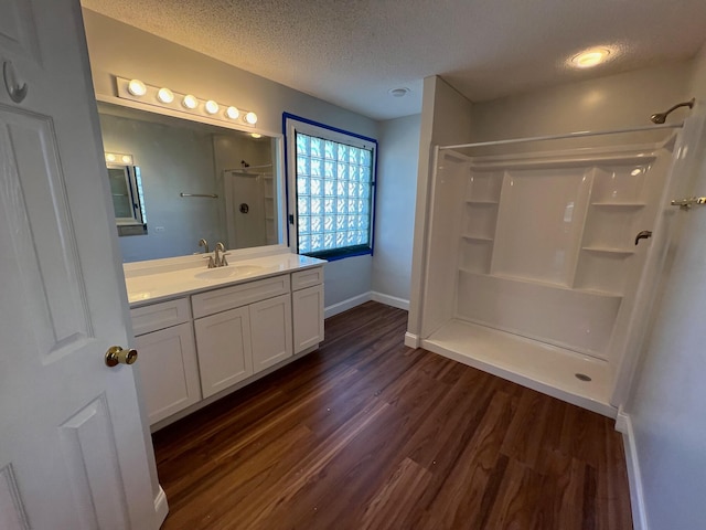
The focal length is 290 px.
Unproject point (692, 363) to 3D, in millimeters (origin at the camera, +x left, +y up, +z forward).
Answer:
(-1241, -361, 1064)

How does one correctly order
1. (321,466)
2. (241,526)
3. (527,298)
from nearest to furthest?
(241,526) < (321,466) < (527,298)

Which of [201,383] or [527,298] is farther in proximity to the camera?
[527,298]

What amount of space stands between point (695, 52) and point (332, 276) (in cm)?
315

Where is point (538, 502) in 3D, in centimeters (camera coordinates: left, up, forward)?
(-87, -111, 136)

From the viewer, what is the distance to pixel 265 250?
2588mm

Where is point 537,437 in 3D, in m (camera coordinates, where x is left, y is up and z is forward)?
(-1.10, -1.03, 1.73)

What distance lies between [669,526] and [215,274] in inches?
96.6

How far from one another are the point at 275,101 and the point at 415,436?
106 inches

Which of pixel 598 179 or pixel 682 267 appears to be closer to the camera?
pixel 682 267

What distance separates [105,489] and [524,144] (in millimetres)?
3332

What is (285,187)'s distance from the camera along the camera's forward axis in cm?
266

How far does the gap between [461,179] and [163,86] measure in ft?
8.09

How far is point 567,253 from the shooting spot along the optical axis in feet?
8.25

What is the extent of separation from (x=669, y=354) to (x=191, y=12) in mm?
2871

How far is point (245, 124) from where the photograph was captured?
2.26 metres

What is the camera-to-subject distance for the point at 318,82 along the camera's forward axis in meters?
2.39

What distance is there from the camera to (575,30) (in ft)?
5.20

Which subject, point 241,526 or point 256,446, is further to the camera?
point 256,446

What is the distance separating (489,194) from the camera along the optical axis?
284cm

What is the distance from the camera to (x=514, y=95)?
257cm

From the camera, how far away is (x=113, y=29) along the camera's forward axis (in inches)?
63.7

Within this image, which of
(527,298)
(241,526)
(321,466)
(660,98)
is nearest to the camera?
(241,526)
